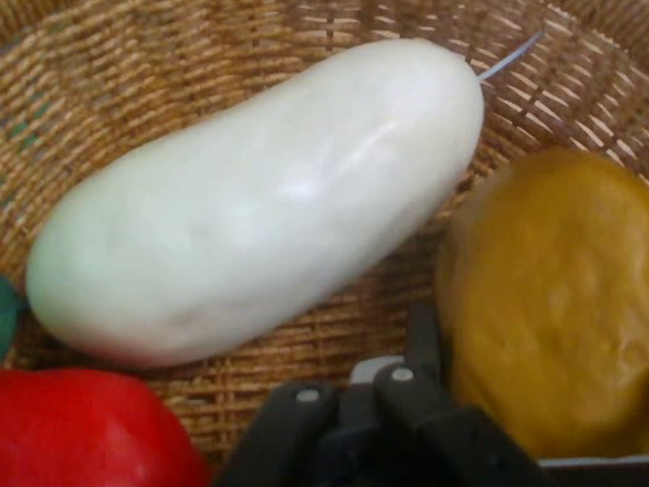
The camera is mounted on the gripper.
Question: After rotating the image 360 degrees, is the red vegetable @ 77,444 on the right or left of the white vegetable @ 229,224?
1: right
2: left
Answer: 2

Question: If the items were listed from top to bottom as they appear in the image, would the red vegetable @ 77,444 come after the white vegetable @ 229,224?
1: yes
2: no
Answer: 1

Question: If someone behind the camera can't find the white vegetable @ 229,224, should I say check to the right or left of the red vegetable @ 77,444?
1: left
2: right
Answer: 2

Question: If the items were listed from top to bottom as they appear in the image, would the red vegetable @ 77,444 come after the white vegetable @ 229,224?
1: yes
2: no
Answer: 1

